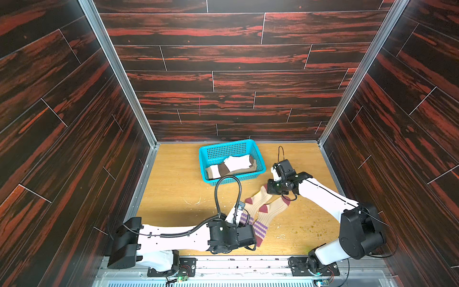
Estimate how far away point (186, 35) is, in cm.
74.2
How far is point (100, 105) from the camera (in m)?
0.766
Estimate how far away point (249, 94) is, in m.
0.958
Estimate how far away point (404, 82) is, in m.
0.660
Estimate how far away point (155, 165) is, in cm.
110.7
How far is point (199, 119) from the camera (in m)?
1.084
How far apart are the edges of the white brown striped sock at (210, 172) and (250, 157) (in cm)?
24.9
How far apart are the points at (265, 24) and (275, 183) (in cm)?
66.4
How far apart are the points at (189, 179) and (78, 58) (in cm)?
70.6
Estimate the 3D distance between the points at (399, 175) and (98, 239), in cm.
125.7
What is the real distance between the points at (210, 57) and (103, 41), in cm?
45.5
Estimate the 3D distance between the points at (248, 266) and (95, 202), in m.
0.706
